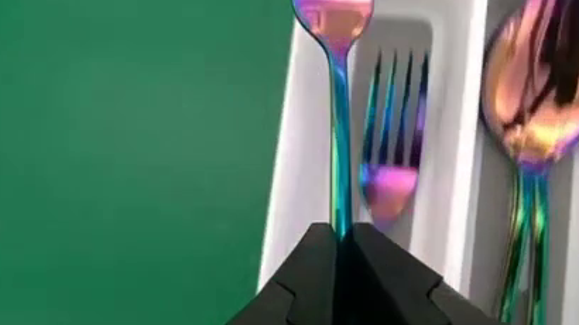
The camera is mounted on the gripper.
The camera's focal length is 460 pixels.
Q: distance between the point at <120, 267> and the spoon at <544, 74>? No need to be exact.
20 cm.
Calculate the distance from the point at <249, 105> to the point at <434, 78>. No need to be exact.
9 cm.
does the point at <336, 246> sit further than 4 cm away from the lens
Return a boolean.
True
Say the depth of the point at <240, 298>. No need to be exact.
21 cm.
